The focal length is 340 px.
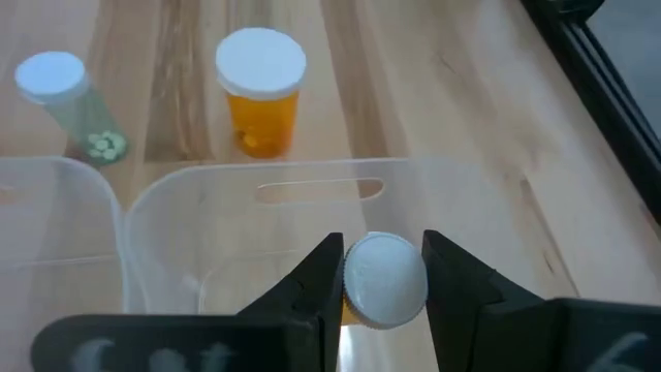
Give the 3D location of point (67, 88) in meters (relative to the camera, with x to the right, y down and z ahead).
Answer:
(-0.117, -0.044, 0.146)

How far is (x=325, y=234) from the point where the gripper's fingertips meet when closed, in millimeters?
94

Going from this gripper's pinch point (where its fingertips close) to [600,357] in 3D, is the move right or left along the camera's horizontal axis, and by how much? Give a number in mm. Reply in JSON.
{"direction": "right", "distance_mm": 18}

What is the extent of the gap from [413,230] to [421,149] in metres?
0.07

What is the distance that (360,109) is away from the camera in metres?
0.25

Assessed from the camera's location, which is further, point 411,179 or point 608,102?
point 608,102

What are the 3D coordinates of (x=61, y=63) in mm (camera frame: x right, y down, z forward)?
(-124, -57, 151)

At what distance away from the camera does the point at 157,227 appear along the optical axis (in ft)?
0.59

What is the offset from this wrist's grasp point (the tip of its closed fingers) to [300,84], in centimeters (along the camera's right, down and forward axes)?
(-2.7, -7.1, 6.0)

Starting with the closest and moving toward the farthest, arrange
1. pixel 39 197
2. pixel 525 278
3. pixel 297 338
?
pixel 297 338 → pixel 39 197 → pixel 525 278

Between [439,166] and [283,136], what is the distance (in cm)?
11.3

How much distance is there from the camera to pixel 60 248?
0.17 metres

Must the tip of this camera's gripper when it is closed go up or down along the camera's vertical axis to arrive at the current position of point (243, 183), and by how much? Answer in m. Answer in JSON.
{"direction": "up", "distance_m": 0.021}

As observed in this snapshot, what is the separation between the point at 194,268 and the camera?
179 mm

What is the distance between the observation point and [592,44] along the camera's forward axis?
320mm

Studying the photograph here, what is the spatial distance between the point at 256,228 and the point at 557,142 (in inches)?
9.87

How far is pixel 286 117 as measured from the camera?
189 mm

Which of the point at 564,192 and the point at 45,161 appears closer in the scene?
the point at 45,161

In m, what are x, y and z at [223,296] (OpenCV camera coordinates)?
(-0.057, 0.057, 0.175)

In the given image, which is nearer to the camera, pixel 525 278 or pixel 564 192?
pixel 525 278

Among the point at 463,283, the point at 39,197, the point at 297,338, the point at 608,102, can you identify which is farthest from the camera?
the point at 608,102

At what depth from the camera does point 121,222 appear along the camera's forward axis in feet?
0.55

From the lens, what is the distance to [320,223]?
20.3cm

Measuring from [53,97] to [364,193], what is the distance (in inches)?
6.58

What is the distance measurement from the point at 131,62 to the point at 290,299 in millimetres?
242

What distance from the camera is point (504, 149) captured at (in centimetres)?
25.9

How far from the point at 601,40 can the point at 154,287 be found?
436 mm
